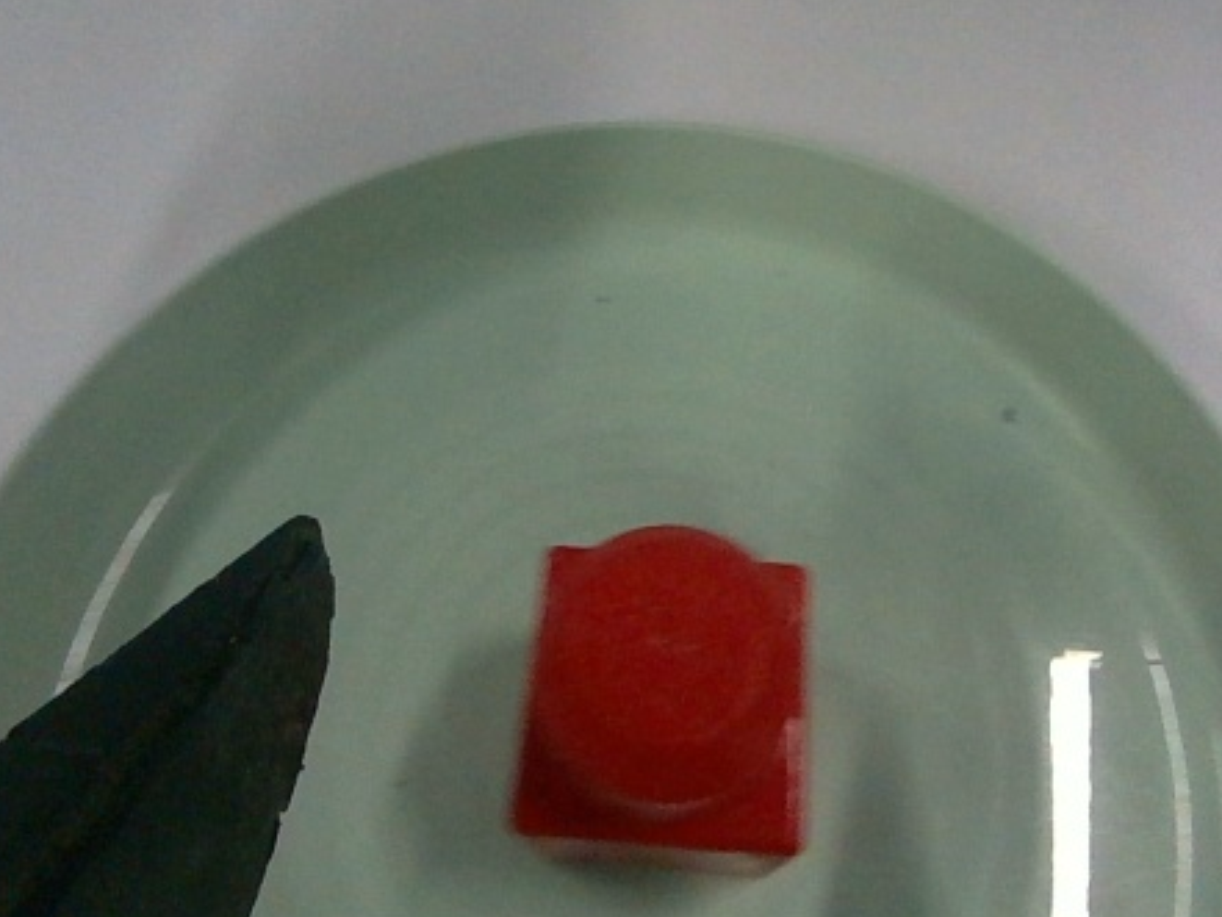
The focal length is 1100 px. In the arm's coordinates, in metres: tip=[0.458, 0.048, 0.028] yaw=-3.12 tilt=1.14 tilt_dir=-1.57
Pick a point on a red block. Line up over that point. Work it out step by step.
Red block: at (660, 696)
Going straight down, the gripper lands at: (786, 570)
Offset right in the image ~ -0.012 m
Offset up in the image ~ -0.012 m
Image right, in the arm's axes = (cos(yaw), sin(yaw)) = (cos(-3.12), sin(-3.12)) = (-1.000, -0.022)
Image up, in the arm's axes = (-sin(yaw), cos(yaw)) = (0.022, -1.000)
Move = offset right * image right + offset up * image up = -0.012 * (-1.000, -0.022) + (-0.012) * (0.022, -1.000) = (0.012, 0.012) m
New position = tip + move = (0.458, 0.048) + (0.012, 0.012) = (0.470, 0.060) m
Length of the move = sqrt(0.012**2 + 0.012**2) = 0.017 m
Already lined up (within 0.02 m)? 0.017 < 0.02, so yes
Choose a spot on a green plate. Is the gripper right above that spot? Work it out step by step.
Green plate: at (342, 394)
Going straight down, the gripper lands at: (786, 570)
Offset right in the image ~ -0.063 m
Offset up in the image ~ 0.046 m
Image right, in the arm's axes = (cos(yaw), sin(yaw)) = (cos(-3.12), sin(-3.12)) = (-1.000, -0.022)
Image up, in the arm's axes = (-sin(yaw), cos(yaw)) = (0.022, -1.000)
Move = offset right * image right + offset up * image up = -0.063 * (-1.000, -0.022) + 0.046 * (0.022, -1.000) = (0.064, -0.045) m
New position = tip + move = (0.458, 0.048) + (0.064, -0.045) = (0.522, 0.003) m
Length of the move = sqrt(0.064**2 + (-0.045)**2) = 0.078 m
Lined up (within 0.02 m)? 0.078 >= 0.02, so no
